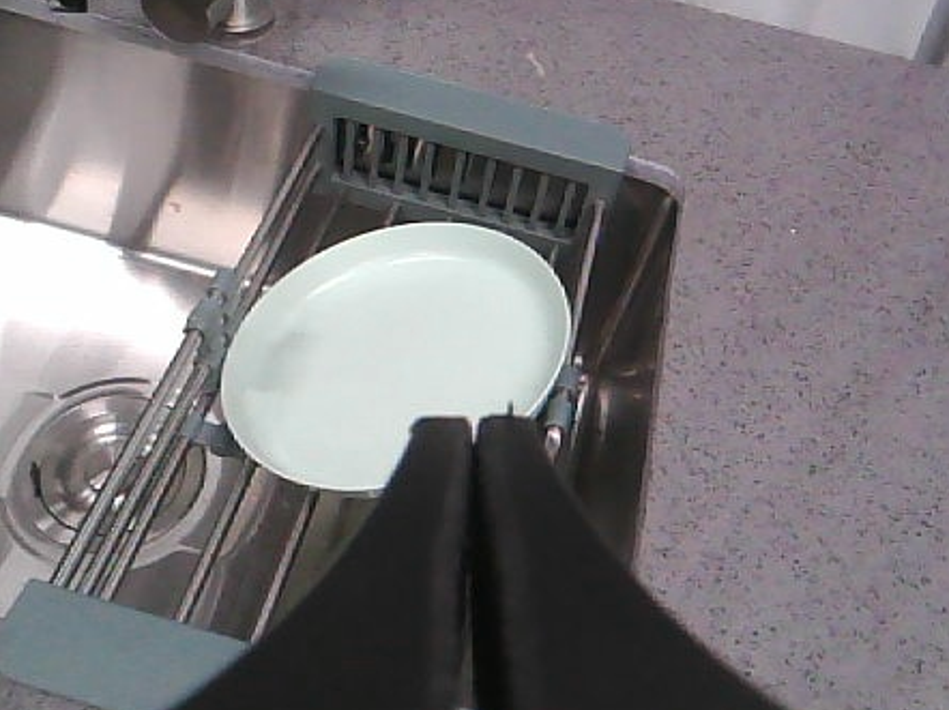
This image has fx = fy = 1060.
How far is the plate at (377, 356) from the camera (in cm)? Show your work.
Physical span ≈ 18.0 cm
Edges: (232, 428), (552, 271)
Span in pixels = √((552 − 232)² + (428 − 271)²) = 356 px
Depth = focal length × physical span ÷ span in pixels = 1060 × 18.0 ÷ 356 = 53.6 cm
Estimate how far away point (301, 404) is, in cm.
54.8
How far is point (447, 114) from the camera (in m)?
0.623
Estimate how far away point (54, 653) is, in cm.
39.0
